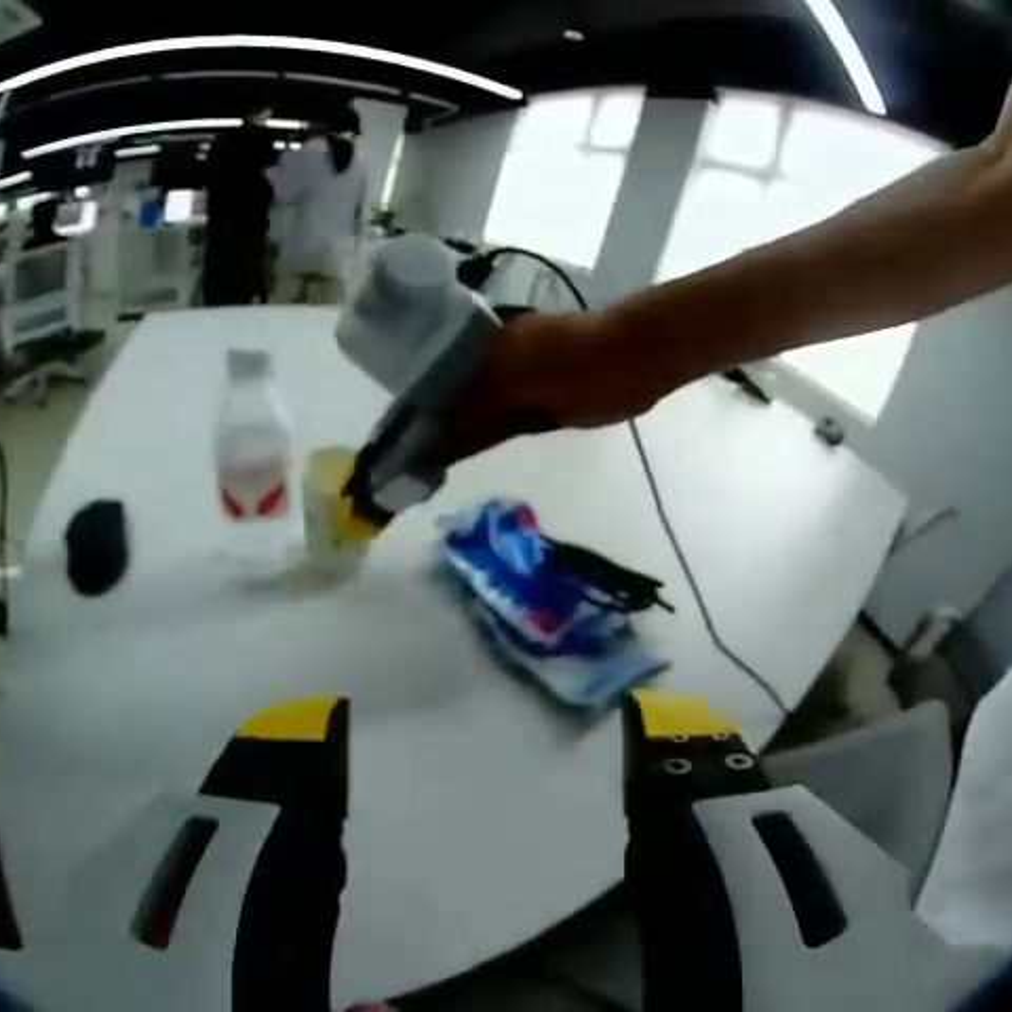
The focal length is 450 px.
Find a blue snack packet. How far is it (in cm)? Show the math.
Position in the image: (532, 604)
Endpoints: (494, 651), (579, 572)
Size in the image = sqrt((579 - 494)^2 + (651 - 572)^2) = 116 px
Actual size ≈ 8.8 cm
Distance from the camera = focal length * actual size / size in the image = 450 * 8.8 / 116 = 34.1 cm
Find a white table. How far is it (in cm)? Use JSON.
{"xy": [494, 783], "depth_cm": 23.4}
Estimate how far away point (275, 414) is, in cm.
25.5
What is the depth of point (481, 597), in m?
0.34
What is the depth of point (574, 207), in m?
3.25
